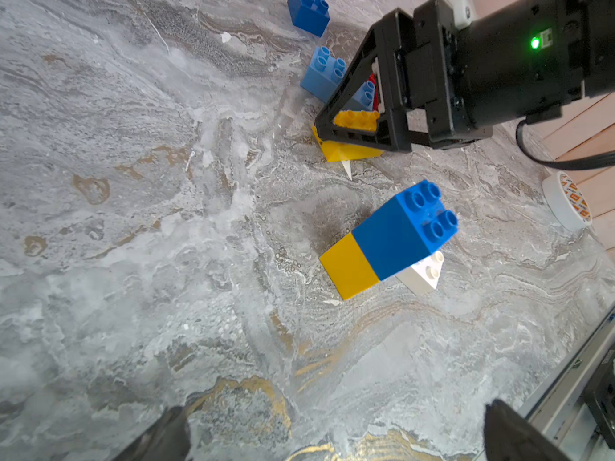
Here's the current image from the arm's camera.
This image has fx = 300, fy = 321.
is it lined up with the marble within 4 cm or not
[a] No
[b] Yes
a
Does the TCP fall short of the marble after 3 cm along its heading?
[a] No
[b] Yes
b
